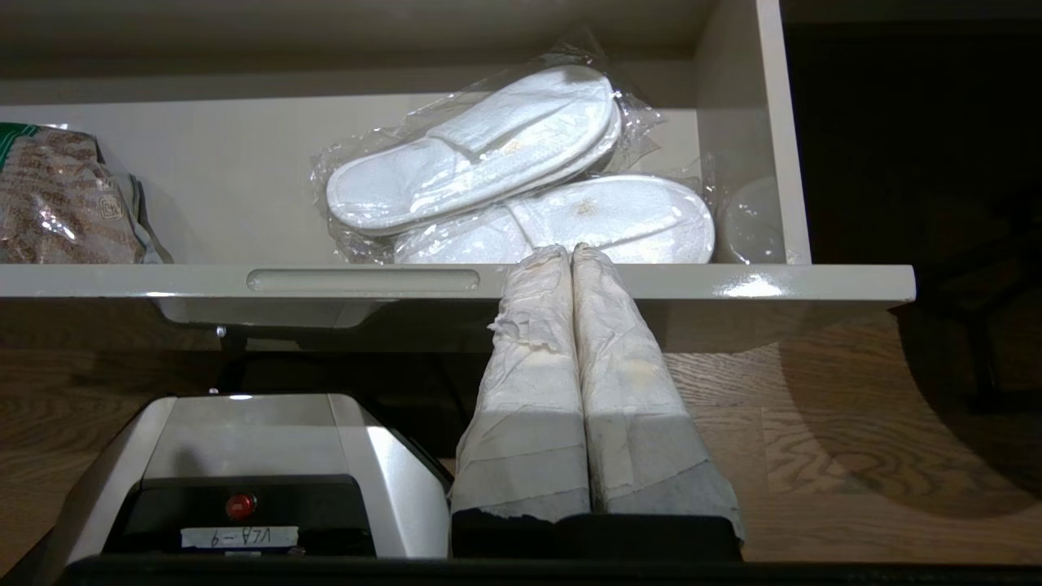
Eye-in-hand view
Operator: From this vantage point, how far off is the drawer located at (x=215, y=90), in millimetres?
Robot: 536 millimetres
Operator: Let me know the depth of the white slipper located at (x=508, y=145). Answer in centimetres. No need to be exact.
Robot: 46 centimetres
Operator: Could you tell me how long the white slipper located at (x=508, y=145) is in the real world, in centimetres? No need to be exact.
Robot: 26 centimetres
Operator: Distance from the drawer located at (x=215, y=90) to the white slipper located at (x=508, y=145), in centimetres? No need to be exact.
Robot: 32 centimetres
